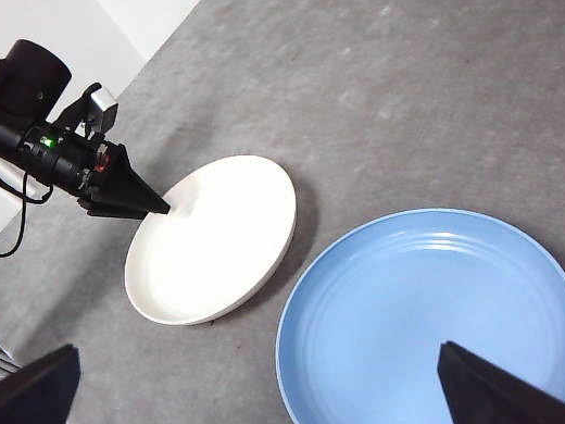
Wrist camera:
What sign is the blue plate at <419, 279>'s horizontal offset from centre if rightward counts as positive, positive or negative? positive
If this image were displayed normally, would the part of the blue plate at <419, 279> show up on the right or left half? right
